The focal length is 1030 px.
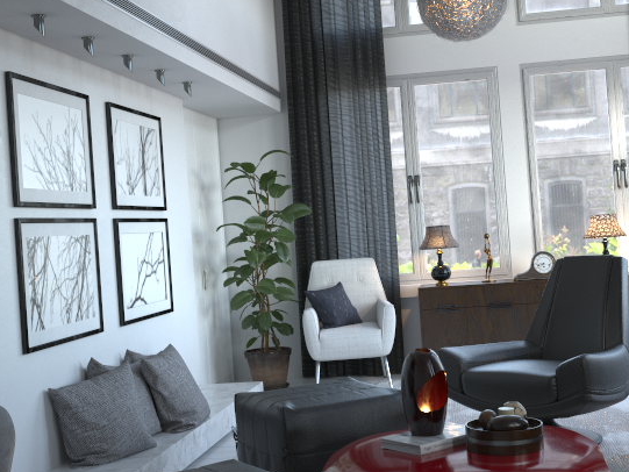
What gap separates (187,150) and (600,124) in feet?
9.25

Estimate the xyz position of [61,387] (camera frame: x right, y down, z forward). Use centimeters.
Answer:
(-102, 61, 423)

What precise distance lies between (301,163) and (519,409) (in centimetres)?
420

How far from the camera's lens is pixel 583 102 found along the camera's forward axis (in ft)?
23.1

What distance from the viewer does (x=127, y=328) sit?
5117 mm

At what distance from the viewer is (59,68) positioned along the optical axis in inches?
178

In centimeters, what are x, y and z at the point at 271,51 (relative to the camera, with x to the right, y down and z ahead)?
(-30, -128, 713)

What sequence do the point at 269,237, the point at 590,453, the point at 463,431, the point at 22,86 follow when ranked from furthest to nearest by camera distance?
the point at 269,237 > the point at 22,86 > the point at 463,431 > the point at 590,453

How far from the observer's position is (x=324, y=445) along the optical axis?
3.94 m

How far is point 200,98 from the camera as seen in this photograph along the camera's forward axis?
6308mm

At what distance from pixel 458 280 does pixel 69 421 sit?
3.63 metres

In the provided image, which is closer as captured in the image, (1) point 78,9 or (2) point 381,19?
(1) point 78,9

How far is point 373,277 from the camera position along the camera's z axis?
7026mm

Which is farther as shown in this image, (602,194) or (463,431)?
(602,194)

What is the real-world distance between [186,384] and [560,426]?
1.75 m

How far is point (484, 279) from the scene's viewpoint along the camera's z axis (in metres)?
7.16

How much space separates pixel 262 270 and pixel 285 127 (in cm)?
107

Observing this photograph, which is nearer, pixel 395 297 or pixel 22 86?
pixel 22 86

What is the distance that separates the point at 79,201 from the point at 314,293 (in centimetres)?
243

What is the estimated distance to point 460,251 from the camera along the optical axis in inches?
283

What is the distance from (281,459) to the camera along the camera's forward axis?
154 inches

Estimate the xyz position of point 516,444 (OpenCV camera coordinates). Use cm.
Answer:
(62, 64, 313)

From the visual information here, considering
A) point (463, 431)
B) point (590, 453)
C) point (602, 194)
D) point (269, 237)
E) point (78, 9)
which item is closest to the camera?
point (590, 453)
